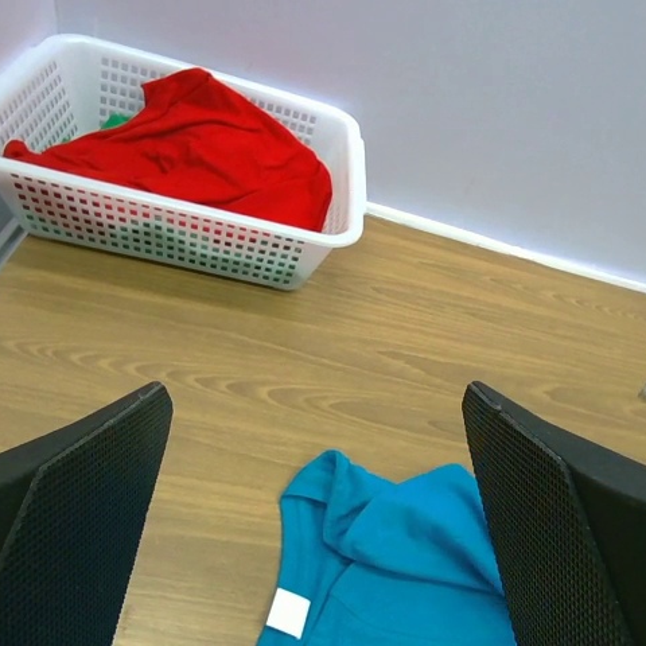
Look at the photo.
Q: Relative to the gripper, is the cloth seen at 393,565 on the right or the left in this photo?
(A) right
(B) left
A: (A) right
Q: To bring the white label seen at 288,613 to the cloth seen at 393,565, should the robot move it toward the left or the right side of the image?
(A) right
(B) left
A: (A) right
